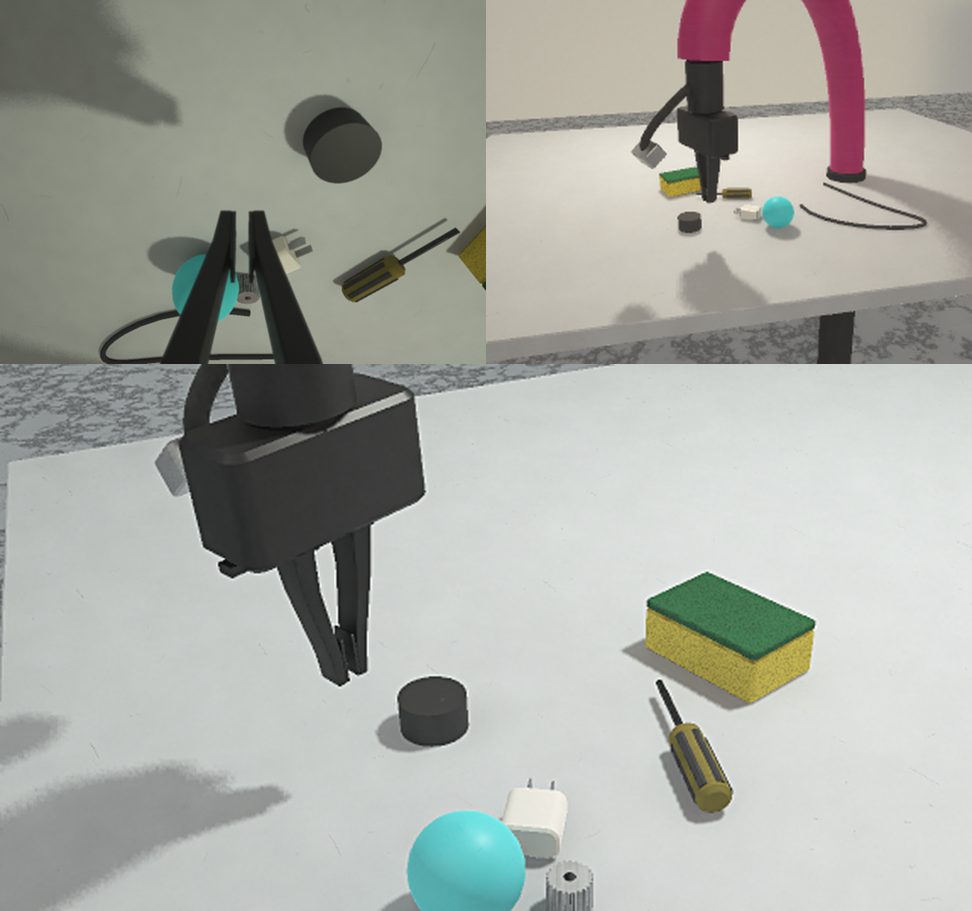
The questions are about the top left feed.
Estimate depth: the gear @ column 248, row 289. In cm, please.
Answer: Roughly 25.9 cm.
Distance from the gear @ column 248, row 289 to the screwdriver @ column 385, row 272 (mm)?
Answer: Roughly 128 mm.
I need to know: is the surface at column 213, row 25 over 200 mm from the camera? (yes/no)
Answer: No.
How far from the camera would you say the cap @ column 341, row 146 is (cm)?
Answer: Roughly 16.1 cm.
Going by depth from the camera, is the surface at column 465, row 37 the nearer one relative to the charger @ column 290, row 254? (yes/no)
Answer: Yes.
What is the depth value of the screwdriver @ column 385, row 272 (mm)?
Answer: Roughly 252 mm.
